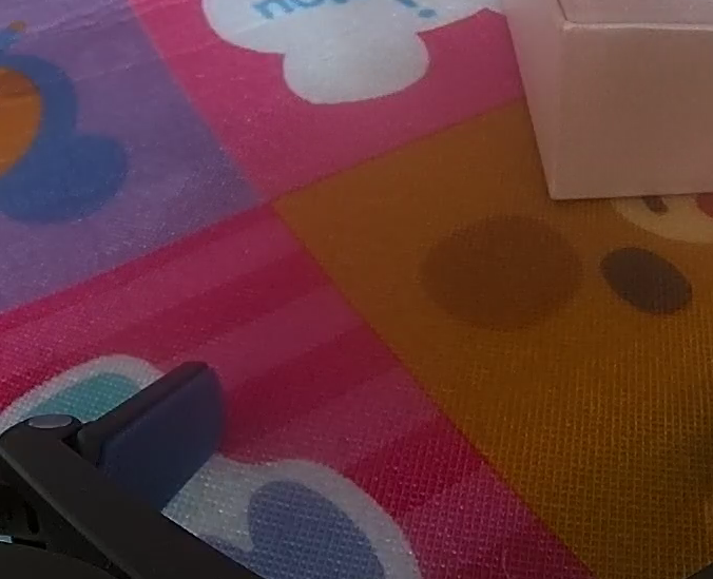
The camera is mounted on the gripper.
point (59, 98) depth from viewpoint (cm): 25.4
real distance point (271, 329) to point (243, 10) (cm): 16.5
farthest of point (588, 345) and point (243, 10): point (243, 10)
